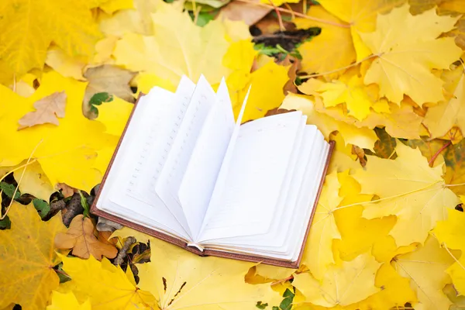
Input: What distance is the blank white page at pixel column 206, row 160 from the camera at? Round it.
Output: 91 cm.
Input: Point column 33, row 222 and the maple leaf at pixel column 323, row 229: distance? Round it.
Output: 39 cm.
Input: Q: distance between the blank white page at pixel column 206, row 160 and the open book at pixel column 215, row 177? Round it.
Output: 4 cm.
